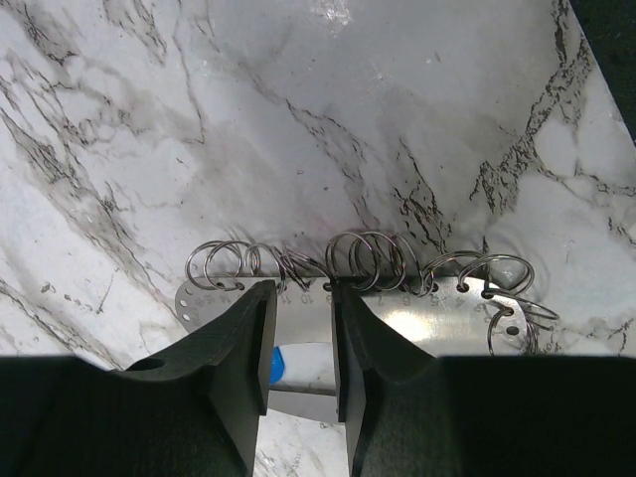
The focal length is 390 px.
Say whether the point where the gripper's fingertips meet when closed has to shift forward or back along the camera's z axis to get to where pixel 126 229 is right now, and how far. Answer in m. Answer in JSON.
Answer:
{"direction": "forward", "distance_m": 0.038}

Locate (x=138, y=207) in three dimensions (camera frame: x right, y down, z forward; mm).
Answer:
(-84, -17, 178)

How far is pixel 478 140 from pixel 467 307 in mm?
61

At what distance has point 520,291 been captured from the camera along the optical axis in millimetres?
136

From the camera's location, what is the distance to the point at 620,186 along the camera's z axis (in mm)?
113

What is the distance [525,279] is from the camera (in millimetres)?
134

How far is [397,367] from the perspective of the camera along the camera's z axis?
2.83 inches

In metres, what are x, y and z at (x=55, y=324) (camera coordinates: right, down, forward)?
(-0.168, 0.051, 0.244)

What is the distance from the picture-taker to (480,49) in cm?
11.0

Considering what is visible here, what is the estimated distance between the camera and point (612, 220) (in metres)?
0.12

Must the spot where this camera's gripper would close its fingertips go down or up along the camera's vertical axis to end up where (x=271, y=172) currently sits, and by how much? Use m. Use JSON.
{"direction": "up", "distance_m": 0.046}

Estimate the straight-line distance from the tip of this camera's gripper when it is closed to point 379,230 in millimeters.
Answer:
37

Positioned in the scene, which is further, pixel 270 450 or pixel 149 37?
pixel 270 450

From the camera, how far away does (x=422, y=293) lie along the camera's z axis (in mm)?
148

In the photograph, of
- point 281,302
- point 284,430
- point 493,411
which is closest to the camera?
point 493,411

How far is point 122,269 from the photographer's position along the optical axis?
0.20m

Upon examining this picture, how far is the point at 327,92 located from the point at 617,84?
0.270 ft

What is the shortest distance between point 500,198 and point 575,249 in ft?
0.10

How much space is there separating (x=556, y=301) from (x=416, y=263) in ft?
0.16

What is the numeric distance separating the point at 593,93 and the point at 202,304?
0.17 m

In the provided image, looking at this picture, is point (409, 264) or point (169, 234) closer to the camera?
point (409, 264)

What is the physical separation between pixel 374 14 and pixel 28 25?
14.2cm

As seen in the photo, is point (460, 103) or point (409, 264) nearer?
point (460, 103)

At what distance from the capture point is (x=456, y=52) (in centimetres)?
11.2

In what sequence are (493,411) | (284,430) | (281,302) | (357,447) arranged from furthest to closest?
(284,430)
(281,302)
(357,447)
(493,411)

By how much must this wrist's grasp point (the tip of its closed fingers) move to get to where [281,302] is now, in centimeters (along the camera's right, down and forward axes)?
(-1.1, 0.7, 2.4)

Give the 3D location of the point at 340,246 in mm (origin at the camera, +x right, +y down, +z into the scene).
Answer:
(7, 1, 152)
